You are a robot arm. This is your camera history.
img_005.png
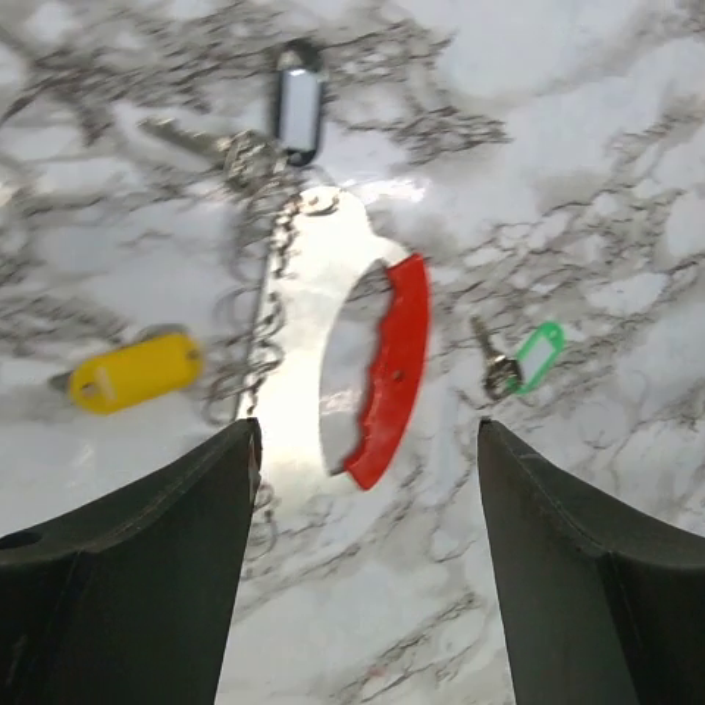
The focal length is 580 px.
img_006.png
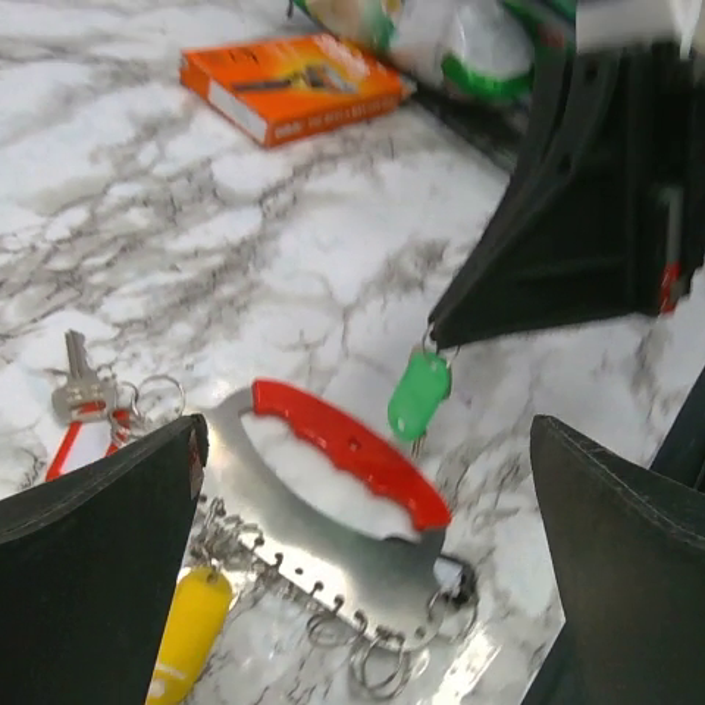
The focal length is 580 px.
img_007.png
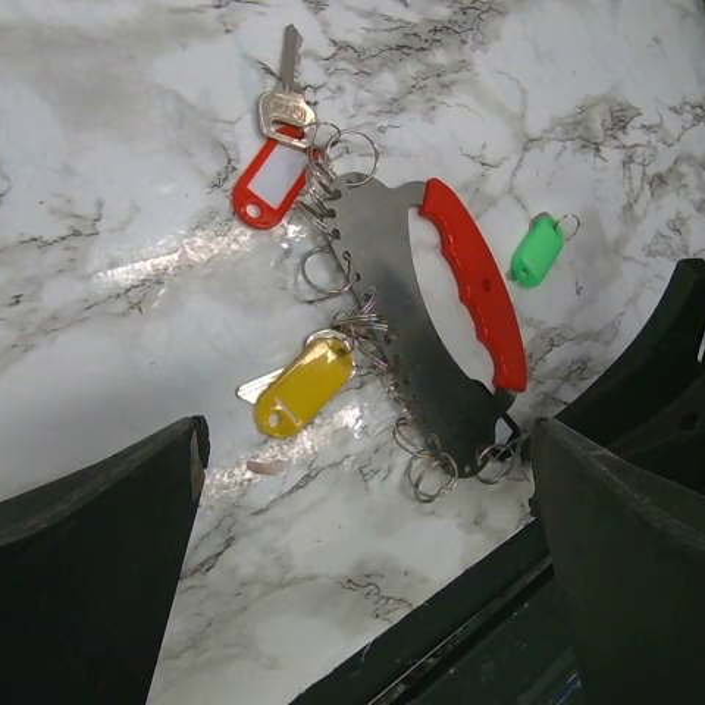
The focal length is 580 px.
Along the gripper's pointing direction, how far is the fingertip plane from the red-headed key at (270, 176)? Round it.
Around 12 cm to go.
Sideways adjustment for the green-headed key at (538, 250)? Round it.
Around 9 cm right.
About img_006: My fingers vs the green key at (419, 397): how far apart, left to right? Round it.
Just about 2 cm right.
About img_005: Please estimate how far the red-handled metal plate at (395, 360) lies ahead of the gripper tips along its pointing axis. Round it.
It's 10 cm.
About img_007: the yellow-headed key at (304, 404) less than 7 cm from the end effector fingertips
No.
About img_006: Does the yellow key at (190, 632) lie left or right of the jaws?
The answer is left.
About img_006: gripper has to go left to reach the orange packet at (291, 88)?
Yes.
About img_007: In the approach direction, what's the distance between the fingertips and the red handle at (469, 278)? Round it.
13 cm along the approach axis.
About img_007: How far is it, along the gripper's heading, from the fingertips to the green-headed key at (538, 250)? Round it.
17 cm along the approach axis.
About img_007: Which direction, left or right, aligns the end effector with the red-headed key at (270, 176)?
Going by the photo, left.
